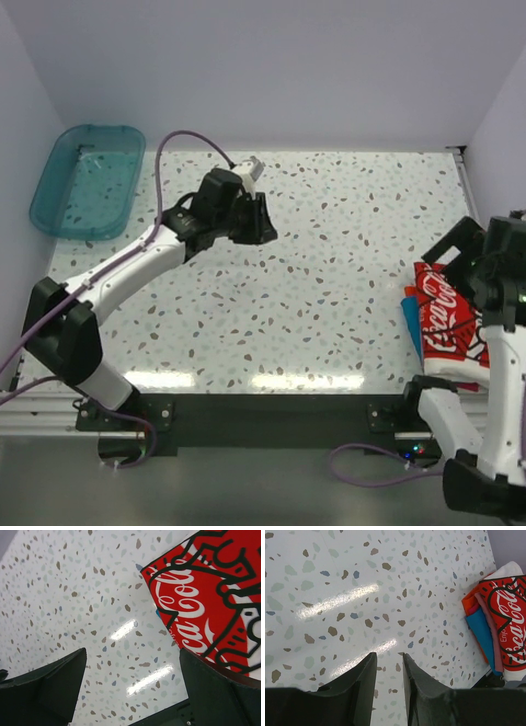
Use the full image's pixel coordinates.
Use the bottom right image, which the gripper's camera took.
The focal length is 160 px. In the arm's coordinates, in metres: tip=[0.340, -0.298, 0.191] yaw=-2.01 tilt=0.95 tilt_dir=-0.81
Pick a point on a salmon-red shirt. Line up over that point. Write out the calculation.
Salmon-red shirt: pixel (494, 634)
Going straight down, the gripper lands at: (350, 643)
Offset right in the image: about 0.357 m
Offset up in the image: about 0.017 m
Image right, in the arm's axes = (cos(yaw), sin(yaw)) = (cos(-2.01), sin(-2.01)) = (-0.425, -0.905)
Image up, in the arm's axes = (-sin(yaw), cos(yaw)) = (0.905, -0.425)
Move = offset right * image right + offset up * image up = 0.357 * (-0.425, -0.905) + 0.017 * (0.905, -0.425) = (-0.136, -0.330) m
New position = tip + move = (0.340, -0.298) + (-0.136, -0.330) = (0.204, -0.628) m
Length of the move = sqrt((-0.136)^2 + (-0.330)^2) = 0.357 m
Lined up to begin with (within 0.02 m)? 0.357 >= 0.02, so no
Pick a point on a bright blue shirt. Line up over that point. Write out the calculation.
Bright blue shirt: pixel (481, 634)
Going straight down, the gripper lands at: (350, 643)
Offset right in the image: about 0.340 m
Offset up in the image: about 0.018 m
Image right, in the arm's axes = (cos(yaw), sin(yaw)) = (cos(-2.01), sin(-2.01)) = (-0.425, -0.905)
Image up, in the arm's axes = (-sin(yaw), cos(yaw)) = (0.905, -0.425)
Move = offset right * image right + offset up * image up = 0.340 * (-0.425, -0.905) + 0.018 * (0.905, -0.425) = (-0.128, -0.315) m
New position = tip + move = (0.340, -0.298) + (-0.128, -0.315) = (0.212, -0.613) m
Length of the move = sqrt((-0.128)^2 + (-0.315)^2) = 0.340 m
Lined up to begin with (within 0.02 m)? 0.340 >= 0.02, so no
